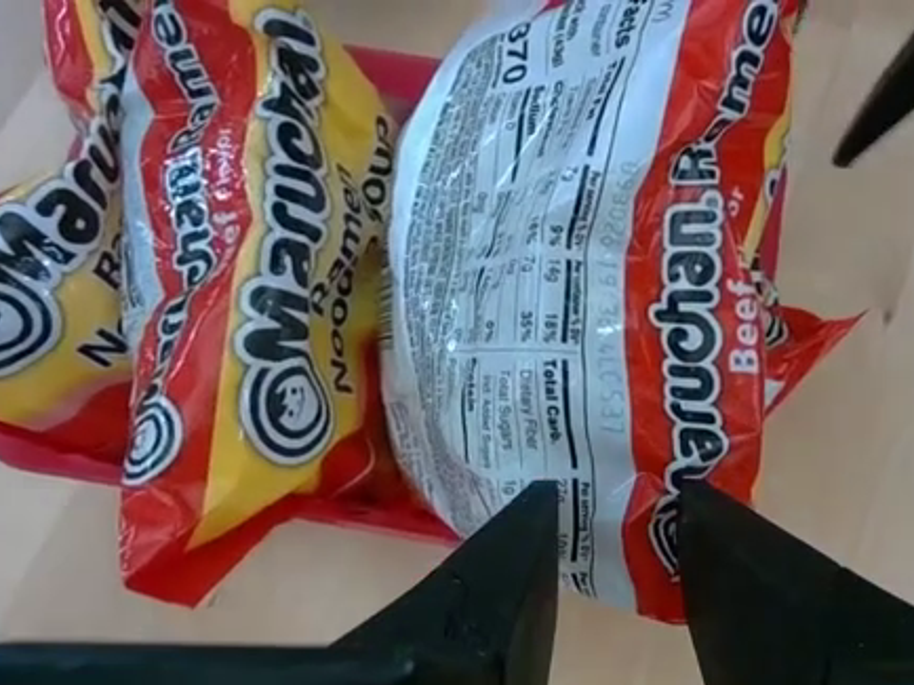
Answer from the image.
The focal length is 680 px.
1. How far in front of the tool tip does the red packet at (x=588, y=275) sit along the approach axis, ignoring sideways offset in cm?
1.0 centimeters
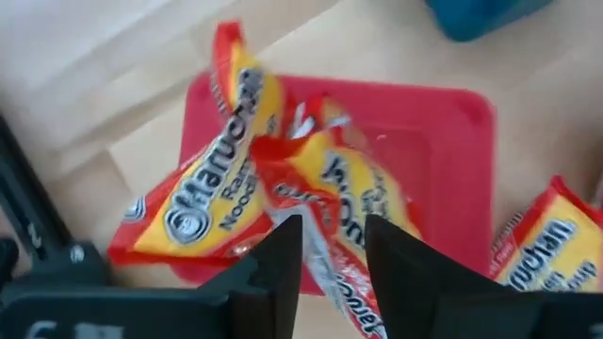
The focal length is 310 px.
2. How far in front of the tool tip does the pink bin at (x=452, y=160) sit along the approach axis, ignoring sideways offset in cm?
11.4 centimeters
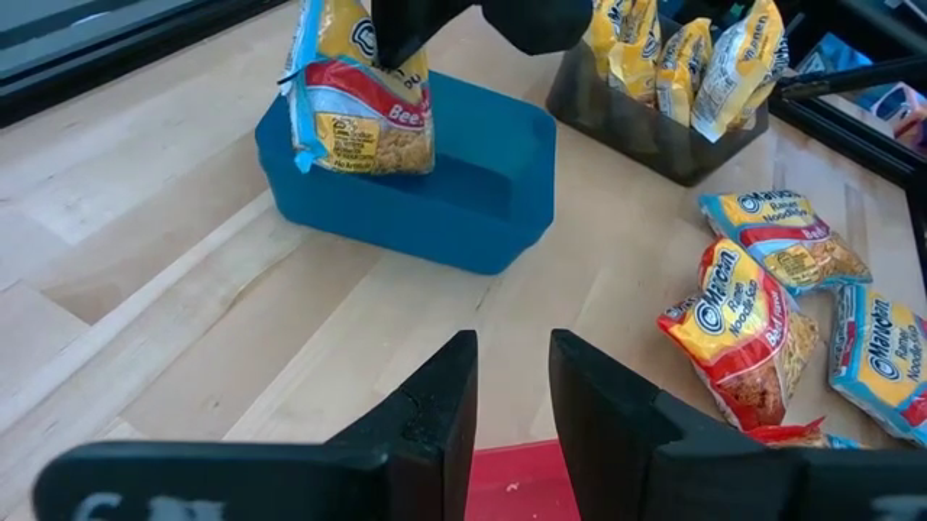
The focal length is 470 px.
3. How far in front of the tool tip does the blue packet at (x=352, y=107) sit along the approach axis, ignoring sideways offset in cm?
19.0 centimeters
